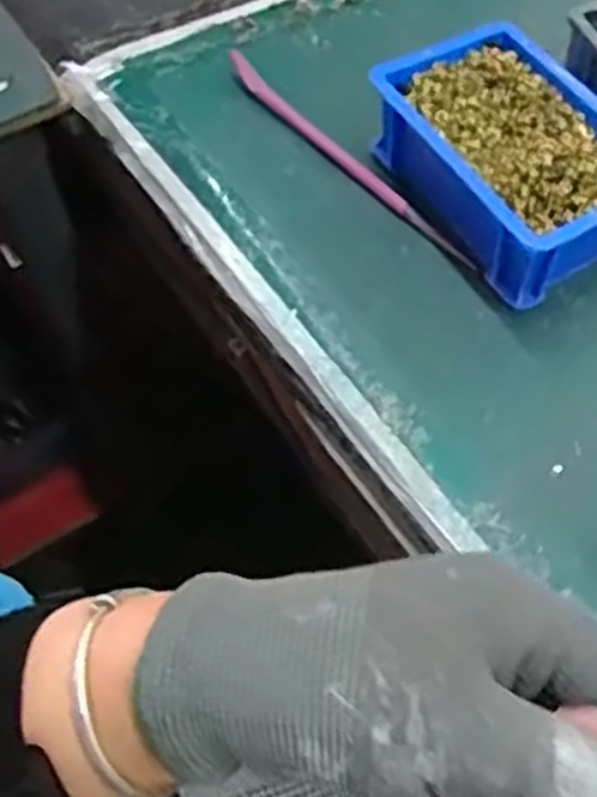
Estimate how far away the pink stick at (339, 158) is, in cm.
50.1
